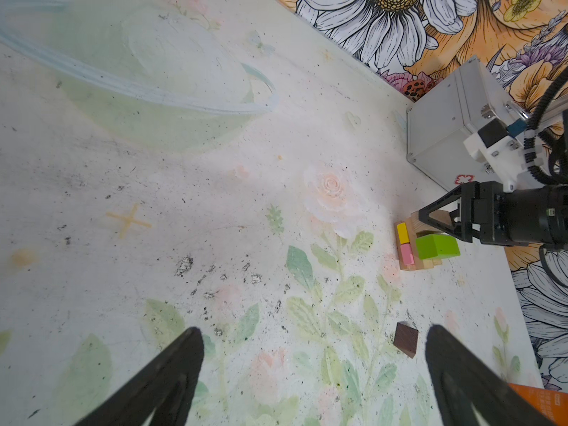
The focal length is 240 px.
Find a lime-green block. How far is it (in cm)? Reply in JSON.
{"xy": [435, 246], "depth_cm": 32.9}
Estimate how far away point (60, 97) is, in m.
0.213
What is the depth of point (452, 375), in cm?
8.1
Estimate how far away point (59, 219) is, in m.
0.187
